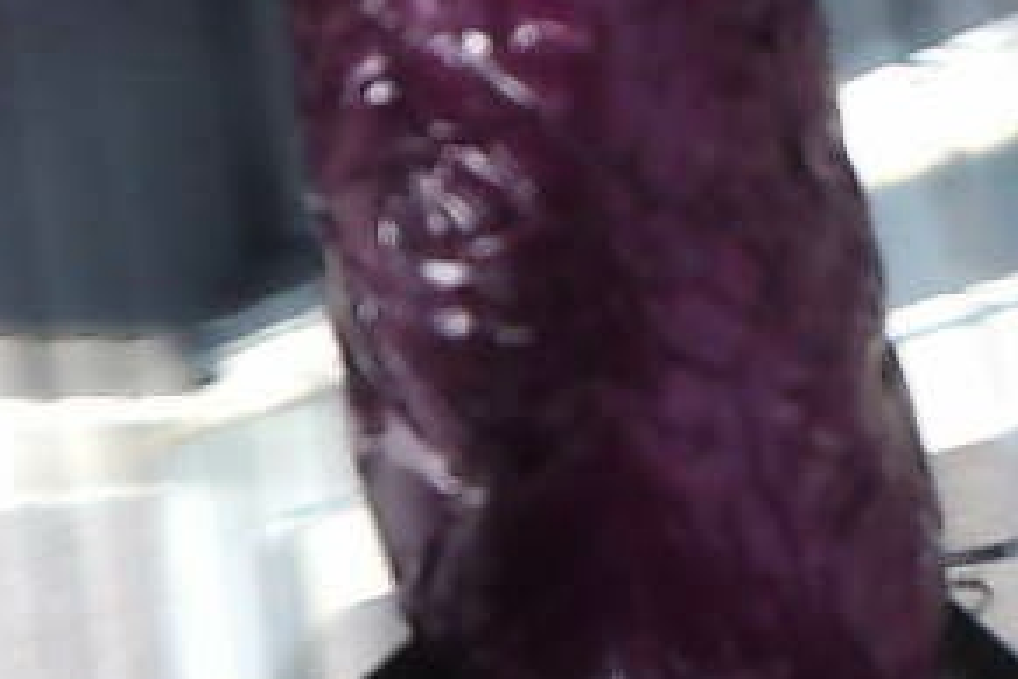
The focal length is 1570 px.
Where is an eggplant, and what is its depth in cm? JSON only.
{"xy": [603, 246], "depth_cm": 9.3}
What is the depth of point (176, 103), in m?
0.271
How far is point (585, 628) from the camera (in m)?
0.097
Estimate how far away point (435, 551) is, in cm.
10.1
